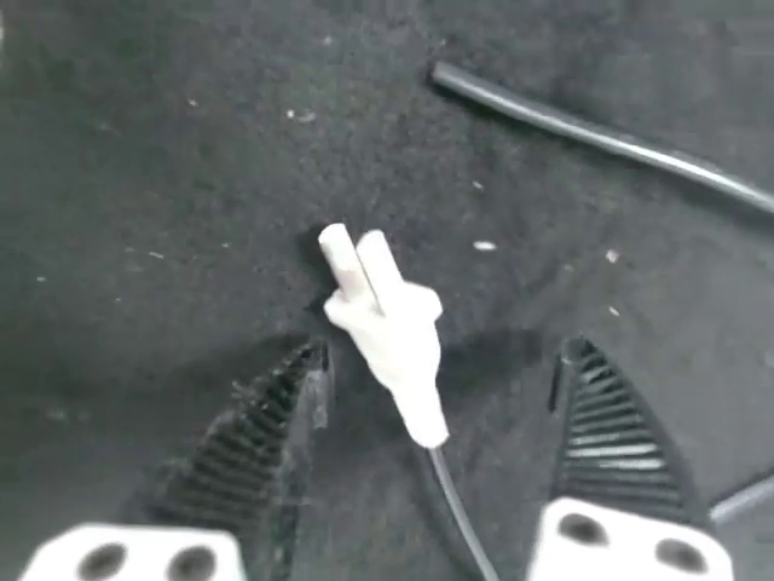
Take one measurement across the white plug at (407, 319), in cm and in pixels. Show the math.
Physical size: about 2.0 cm
Opposite edges: (360, 352), (438, 298)
Size in the image = sqrt((438 - 360)^2 + (352 - 298)^2) = 95 px
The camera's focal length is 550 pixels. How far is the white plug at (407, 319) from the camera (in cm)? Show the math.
Distance = focal length * physical size / size in the image = 550 * 2.0 / 95 = 11.6 cm
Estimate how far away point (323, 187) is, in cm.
10.9
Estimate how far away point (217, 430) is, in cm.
9.5
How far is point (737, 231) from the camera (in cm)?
12.1
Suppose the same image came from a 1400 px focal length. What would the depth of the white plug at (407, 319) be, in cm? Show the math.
Distance = focal length * physical size / size in the image = 1400 * 2.0 / 95 = 29.5 cm
